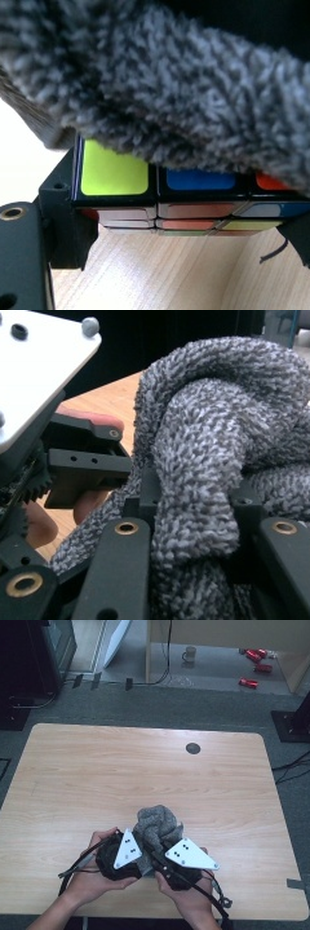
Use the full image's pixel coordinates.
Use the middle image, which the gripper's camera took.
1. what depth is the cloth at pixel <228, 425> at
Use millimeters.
Depth: 76 mm.
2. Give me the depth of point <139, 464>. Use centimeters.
I'd say 10.4 cm.
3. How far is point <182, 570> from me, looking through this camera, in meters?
It's 0.067 m away.
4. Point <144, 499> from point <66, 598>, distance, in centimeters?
I'd say 3.1 cm.
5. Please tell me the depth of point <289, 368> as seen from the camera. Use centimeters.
The depth is 8.0 cm.
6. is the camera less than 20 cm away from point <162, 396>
yes
